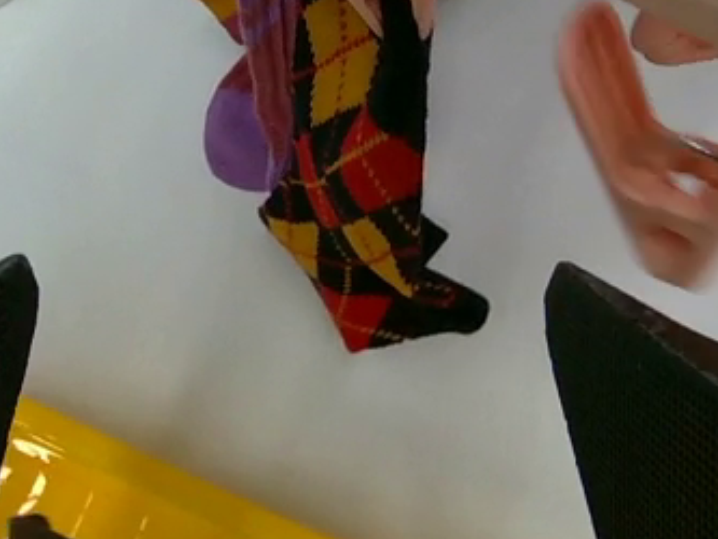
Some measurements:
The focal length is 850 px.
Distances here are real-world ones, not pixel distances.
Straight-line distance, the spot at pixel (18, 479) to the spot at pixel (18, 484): 0.2 cm.
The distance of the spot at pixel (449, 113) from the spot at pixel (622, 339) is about 34.1 cm.
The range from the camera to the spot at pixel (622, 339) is 12.0 cm.
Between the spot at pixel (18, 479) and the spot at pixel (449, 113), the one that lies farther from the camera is the spot at pixel (449, 113).
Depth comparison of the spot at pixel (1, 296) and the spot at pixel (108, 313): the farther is the spot at pixel (108, 313).
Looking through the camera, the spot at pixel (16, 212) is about 41.8 cm away.
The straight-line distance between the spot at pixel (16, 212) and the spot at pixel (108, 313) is 7.4 cm.
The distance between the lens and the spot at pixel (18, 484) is 37.8 cm.
